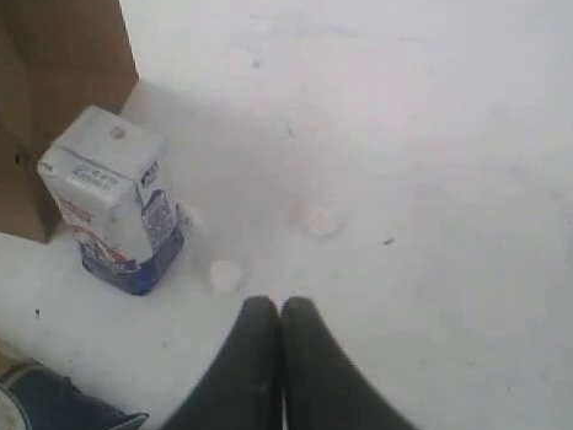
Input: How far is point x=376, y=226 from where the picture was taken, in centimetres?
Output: 38.1 centimetres
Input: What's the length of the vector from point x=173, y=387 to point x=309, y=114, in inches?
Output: 8.2 inches
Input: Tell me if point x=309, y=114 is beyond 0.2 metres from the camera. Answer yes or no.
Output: yes
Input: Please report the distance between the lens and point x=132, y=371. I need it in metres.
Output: 0.321 metres
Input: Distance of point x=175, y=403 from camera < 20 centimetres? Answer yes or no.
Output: no
